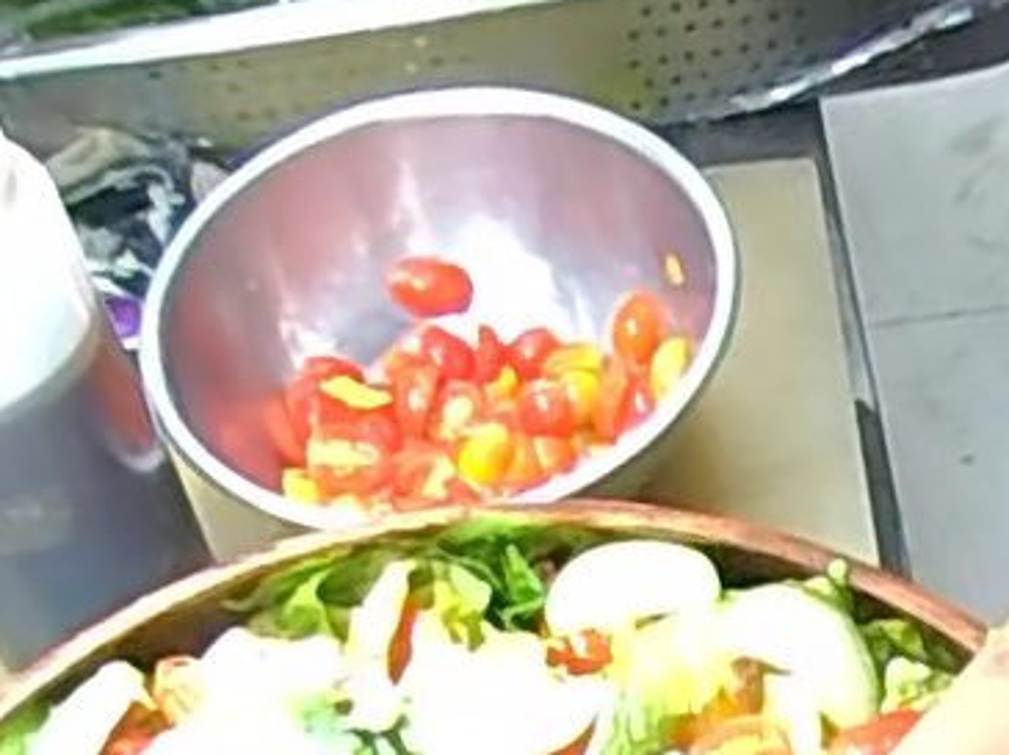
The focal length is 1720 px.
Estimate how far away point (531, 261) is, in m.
0.56
